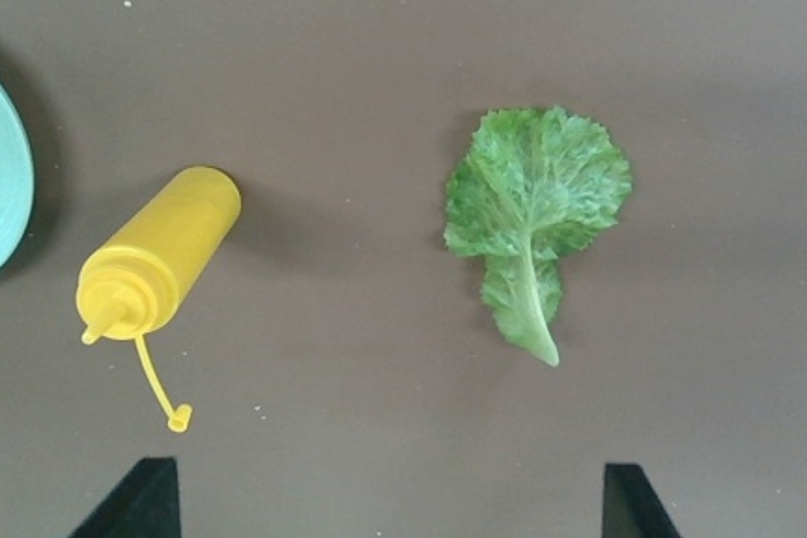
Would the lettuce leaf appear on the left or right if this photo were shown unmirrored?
right
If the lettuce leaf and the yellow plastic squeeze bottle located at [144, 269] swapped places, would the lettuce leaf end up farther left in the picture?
yes
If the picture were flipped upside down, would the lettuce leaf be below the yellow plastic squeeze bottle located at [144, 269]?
yes
